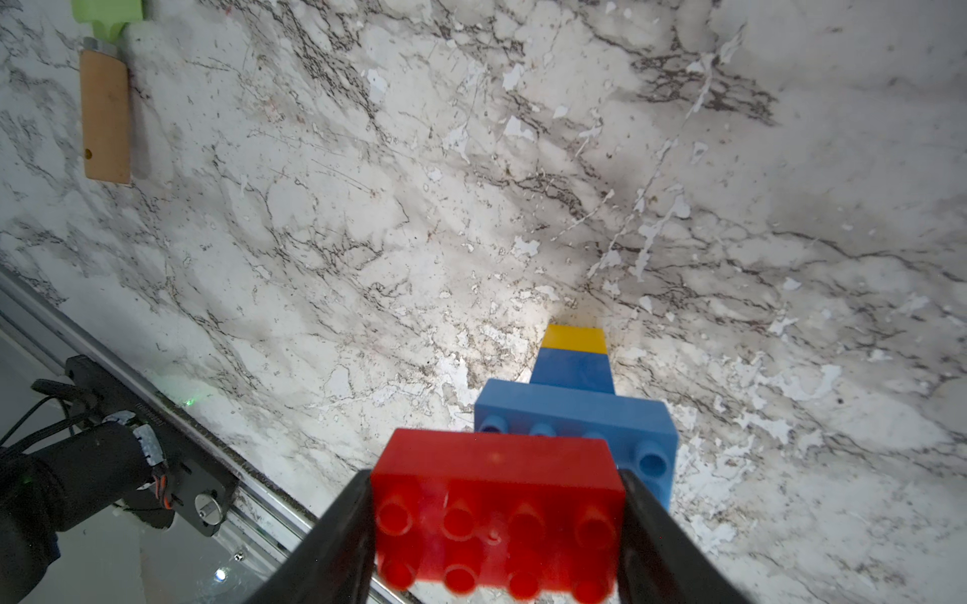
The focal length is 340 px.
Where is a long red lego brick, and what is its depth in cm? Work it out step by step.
Position in the image: (501, 510)
Edges: (375, 510), (621, 522)
Size in pixels = √((621 - 375)² + (522 - 510)²) = 246 px
Actual size ≈ 5.7 cm
Depth = focal length · actual size / size in pixels = 340 · 5.7 / 246 = 7.9 cm
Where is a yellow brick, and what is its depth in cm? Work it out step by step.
Position in the image: (569, 338)
Edges: (545, 335), (605, 341)
Size in pixels = √((605 - 545)² + (341 - 335)²) = 60 px
Actual size ≈ 3.2 cm
Depth = focal length · actual size / size in pixels = 340 · 3.2 / 60 = 18.1 cm
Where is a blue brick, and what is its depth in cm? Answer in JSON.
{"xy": [515, 407], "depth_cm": 12.2}
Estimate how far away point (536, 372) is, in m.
0.155
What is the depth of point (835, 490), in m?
0.177
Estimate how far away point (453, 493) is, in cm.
7.9
